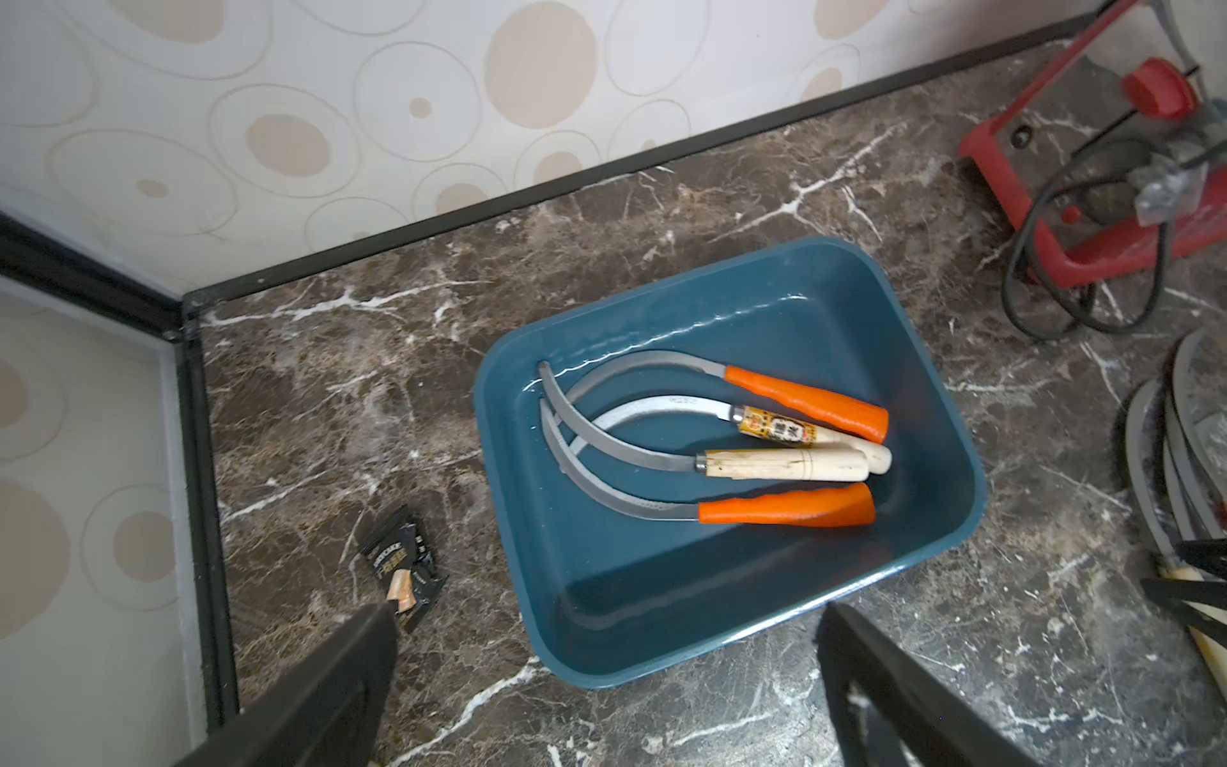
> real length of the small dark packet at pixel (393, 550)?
It's about 7.6 cm long.
